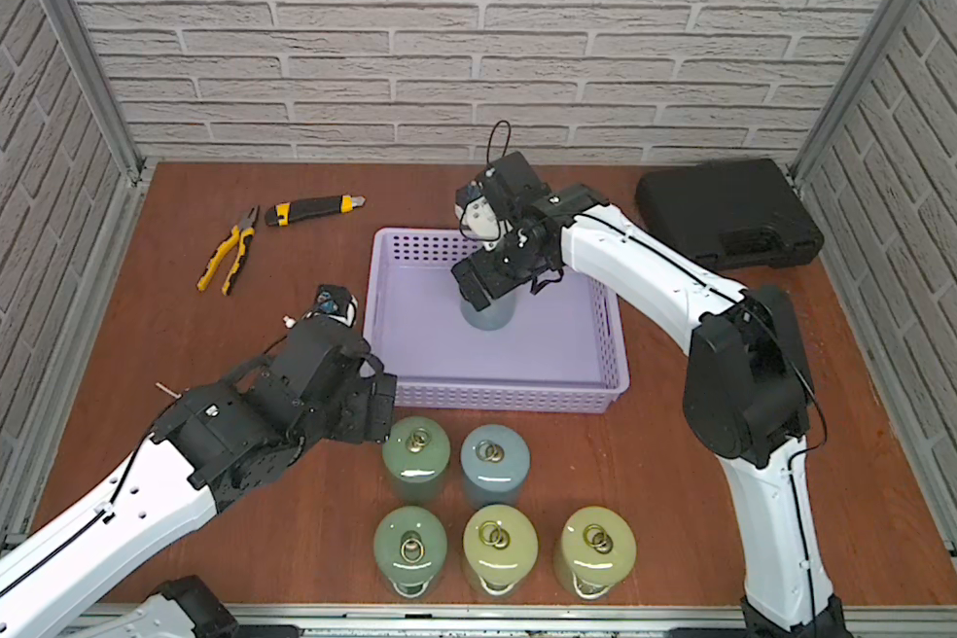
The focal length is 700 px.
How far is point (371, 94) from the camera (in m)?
1.165
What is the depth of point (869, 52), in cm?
104.9
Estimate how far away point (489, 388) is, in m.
0.894
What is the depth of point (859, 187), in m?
1.119
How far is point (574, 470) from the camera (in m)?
0.896
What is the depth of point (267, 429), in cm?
52.8
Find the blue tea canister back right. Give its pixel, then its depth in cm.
(494, 458), 80.9 cm
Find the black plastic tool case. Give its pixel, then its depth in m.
(743, 213), 1.100 m
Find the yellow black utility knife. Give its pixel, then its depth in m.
(276, 215), 1.139 m
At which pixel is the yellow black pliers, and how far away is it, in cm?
(239, 237), 110.6 cm
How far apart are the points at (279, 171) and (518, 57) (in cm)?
45.0
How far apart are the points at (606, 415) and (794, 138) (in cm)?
64.1
